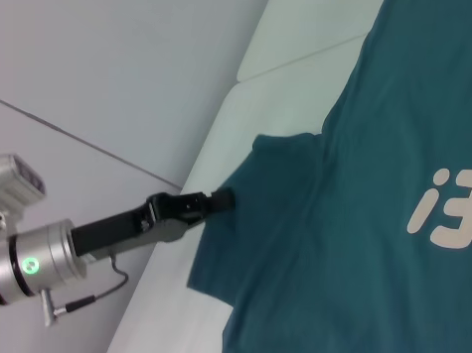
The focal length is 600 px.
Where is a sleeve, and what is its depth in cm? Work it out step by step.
Position in the image: (277, 172)
Opposite edges: (198, 290), (301, 135)
Size in the image = sqrt((301 - 198)^2 + (290 - 135)^2) = 186 px
True size ≈ 20.5 cm
Distance from the camera = focal length * true size / size in the image = 600 * 20.5 / 186 = 66.1 cm
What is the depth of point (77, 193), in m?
0.826
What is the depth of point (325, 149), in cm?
56.8
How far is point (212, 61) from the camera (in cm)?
92.3
